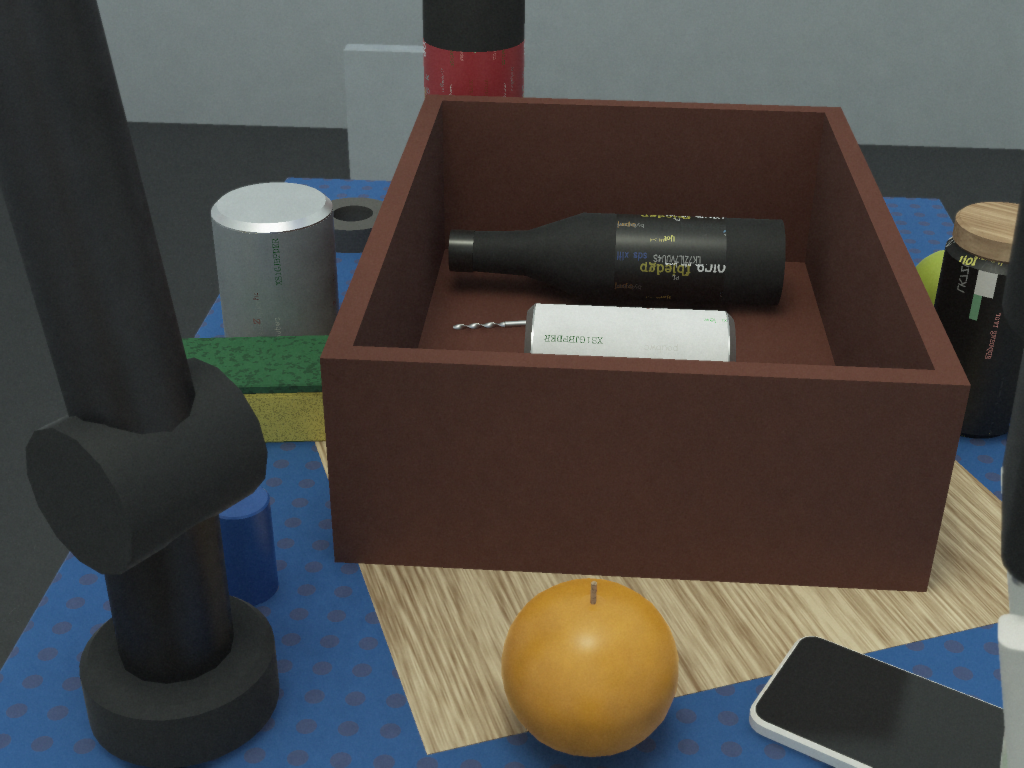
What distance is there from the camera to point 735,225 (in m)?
0.900

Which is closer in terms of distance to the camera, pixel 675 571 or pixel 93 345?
pixel 93 345

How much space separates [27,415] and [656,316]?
6.935ft

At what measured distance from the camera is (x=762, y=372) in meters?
0.606

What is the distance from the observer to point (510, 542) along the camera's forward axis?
660mm

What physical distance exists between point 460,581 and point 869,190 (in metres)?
0.358

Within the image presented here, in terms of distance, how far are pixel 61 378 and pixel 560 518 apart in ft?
0.855

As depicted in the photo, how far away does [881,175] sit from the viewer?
3.787 m

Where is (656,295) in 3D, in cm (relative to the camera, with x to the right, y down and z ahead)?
(10.0, -6.1, 91.0)

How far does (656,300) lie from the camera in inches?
36.26

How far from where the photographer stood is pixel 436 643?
2.037 feet

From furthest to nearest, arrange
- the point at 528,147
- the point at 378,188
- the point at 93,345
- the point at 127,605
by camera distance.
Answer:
the point at 378,188 > the point at 528,147 > the point at 127,605 > the point at 93,345

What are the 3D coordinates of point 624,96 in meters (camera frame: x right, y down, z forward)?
(0.342, -0.875, 3.987)

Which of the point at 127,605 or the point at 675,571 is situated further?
the point at 675,571

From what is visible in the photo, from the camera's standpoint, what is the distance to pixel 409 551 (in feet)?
2.189

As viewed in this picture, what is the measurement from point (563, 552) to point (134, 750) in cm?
22.7

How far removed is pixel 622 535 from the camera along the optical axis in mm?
653
